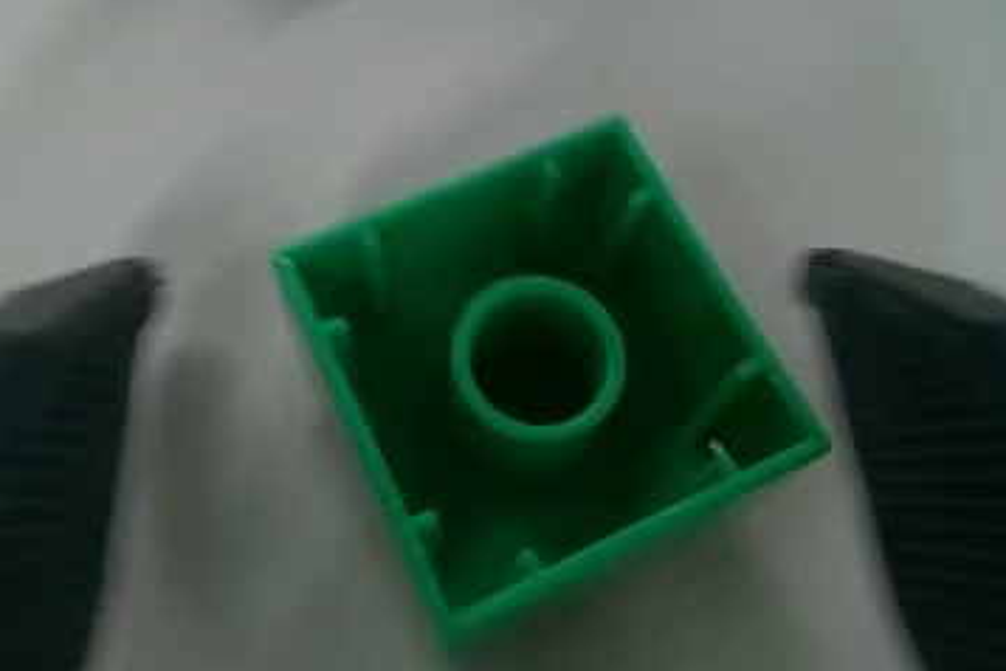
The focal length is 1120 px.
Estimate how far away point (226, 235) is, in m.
0.116
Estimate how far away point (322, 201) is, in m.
0.118
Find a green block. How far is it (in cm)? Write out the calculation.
Location: (494, 446)
Edge pixels: (463, 177), (639, 550)
Apparent size = sqrt((639 - 463)^2 + (550 - 177)^2) = 412 px
Actual size: about 3.2 cm
Depth = focal length * actual size / apparent size = 1120 * 3.2 / 412 = 8.7 cm
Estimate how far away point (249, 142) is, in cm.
12.2
